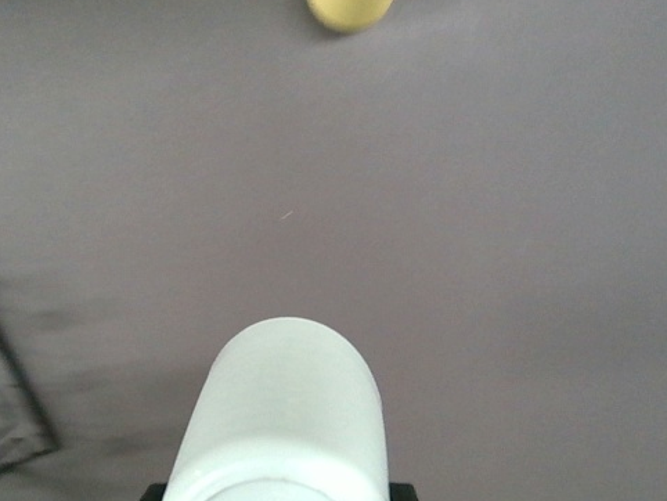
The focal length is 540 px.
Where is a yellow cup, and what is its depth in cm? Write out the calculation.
Pixel: (339, 20)
Edge pixels: (313, 13), (385, 13)
Size in pixels = 385 - 313 = 72 px
Real size ≈ 6.0 cm
Depth = focal length * real size / size in pixels = 540 * 6.0 / 72 = 45.0 cm
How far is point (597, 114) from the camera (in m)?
0.47
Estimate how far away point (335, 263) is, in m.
0.51
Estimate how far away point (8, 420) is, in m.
0.55
